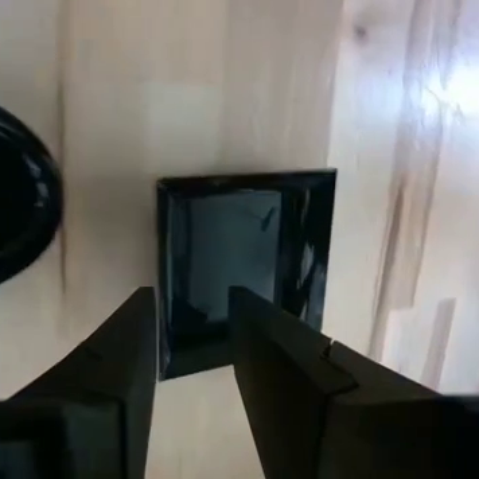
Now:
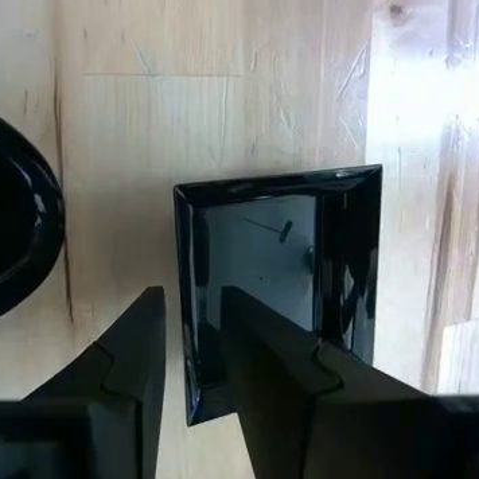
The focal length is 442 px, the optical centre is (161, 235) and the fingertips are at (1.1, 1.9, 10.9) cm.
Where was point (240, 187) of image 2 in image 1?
[216, 182]
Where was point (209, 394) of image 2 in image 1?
[179, 355]
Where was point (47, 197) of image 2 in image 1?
[51, 185]
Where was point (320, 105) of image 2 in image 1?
[289, 114]
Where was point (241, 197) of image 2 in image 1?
[217, 190]
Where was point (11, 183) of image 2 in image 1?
[20, 171]
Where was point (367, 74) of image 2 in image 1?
[332, 88]
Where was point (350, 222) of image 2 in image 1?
[309, 216]
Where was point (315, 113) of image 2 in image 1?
[284, 120]
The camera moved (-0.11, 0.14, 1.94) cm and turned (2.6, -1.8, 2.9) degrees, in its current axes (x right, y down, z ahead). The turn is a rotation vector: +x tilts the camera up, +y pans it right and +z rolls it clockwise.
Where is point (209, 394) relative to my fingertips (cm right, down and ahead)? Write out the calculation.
In image 1: (179, 355)
Lens distortion: small, but the shift is too small to rely on once the turn is undone
Depth by eye ≈ 11.3 cm
Right of the camera = (x - centre x) * depth / focal length = (209 - 161) * 11.3 / 442 = 1.2 cm
Down from the camera = (y - centre y) * depth / focal length = (394 - 235) * 11.3 / 442 = 4.1 cm
Offset = (right, down, depth) - fingertips = (1.2, 4.1, 11.3) - (1.1, 1.9, 10.9) = (0.1, 2.2, 0.4) cm
Between the fingers? no
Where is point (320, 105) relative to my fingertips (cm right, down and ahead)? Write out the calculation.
In image 1: (289, 114)
Lens distortion: small
Without the rotation = (289, 114) rotated by (-2.6, 1.8, -2.9) degrees = (297, 128)
Parallax in x = 297 - 320 = -23 px
Pixels from centre = 297 - 161 = 136 px
Depth = (focal length * move right - pixels from centre * move ahead) / parallax = (442 * (-0.11) - 136 * 1.94) / (-23) = (-48.62 - 263.84) / (-23) = -312.46 / (-23) = 13.6 cm
Right of the camera = (x - centre x) * depth / focal length = (320 - 161) * 13.6 / 442 = 4.9 cm
Down from the camera = (y - centre y) * depth / focal length = (105 - 235) * 13.6 / 442 = -4.0 cm
Offset = (right, down, depth) - fingertips = (4.9, -4.0, 13.6) - (1.1, 1.9, 10.9) = (3.8, -5.9, 2.7) cm
Between the fingers? no
